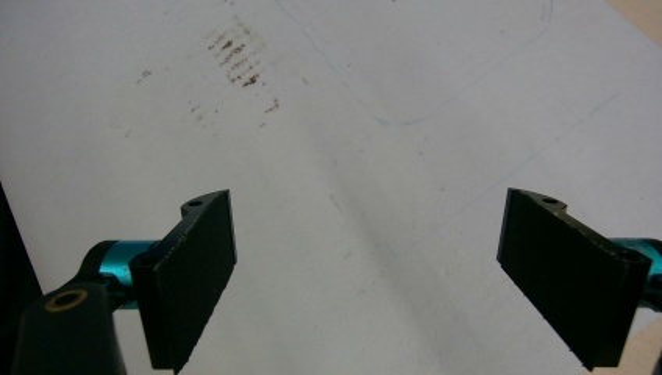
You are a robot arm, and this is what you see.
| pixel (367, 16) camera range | 29.4 cm |
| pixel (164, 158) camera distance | 28.9 cm |
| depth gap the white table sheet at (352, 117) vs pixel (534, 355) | 5.6 cm |
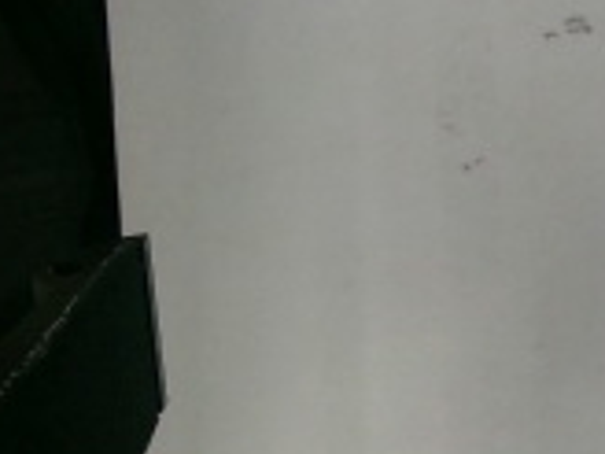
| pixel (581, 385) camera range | 25.4 cm |
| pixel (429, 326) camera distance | 26.5 cm |
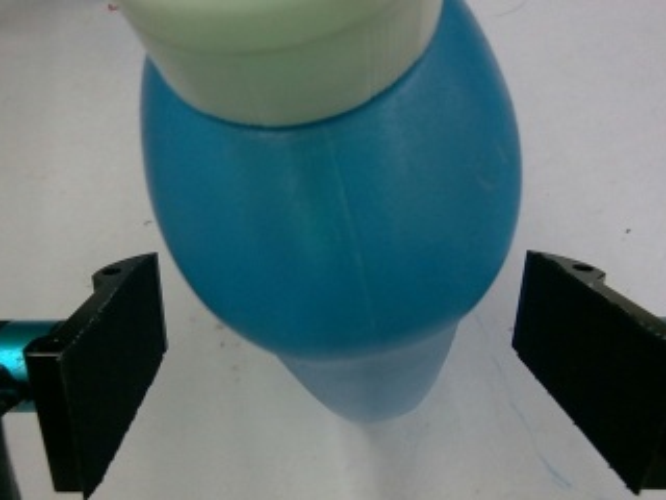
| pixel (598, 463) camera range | 18.6 cm |
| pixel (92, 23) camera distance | 31.8 cm |
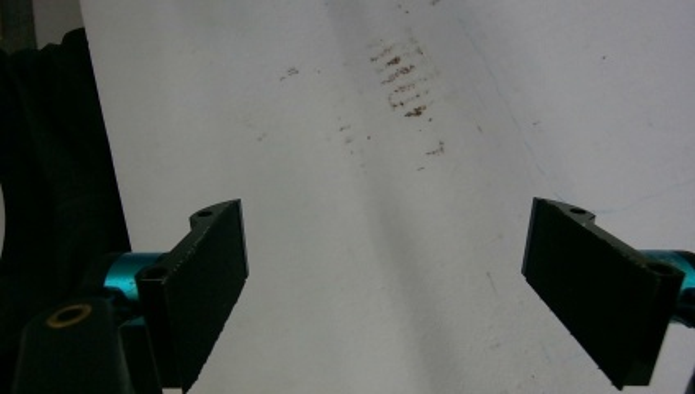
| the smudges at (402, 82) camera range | 27.4 cm |
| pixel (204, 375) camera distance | 24.6 cm |
